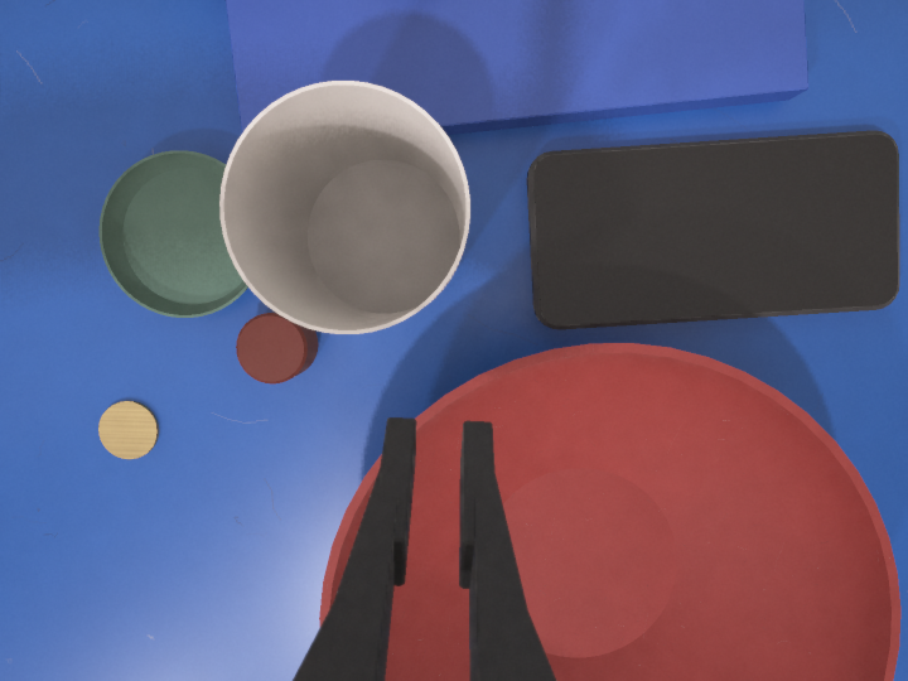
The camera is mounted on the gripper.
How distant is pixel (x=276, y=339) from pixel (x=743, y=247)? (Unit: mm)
~181 millimeters

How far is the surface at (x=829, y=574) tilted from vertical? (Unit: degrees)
~38 deg

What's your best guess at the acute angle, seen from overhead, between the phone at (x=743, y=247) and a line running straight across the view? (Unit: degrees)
~4 deg

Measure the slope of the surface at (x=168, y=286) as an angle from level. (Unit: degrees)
~0 deg

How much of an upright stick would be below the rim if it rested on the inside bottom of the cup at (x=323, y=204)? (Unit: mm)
~88 millimeters

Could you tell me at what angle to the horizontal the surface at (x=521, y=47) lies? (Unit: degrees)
~0 deg

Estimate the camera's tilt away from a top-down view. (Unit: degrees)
~5 deg

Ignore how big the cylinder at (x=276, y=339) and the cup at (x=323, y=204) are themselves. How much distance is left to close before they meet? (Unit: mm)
~14 millimeters

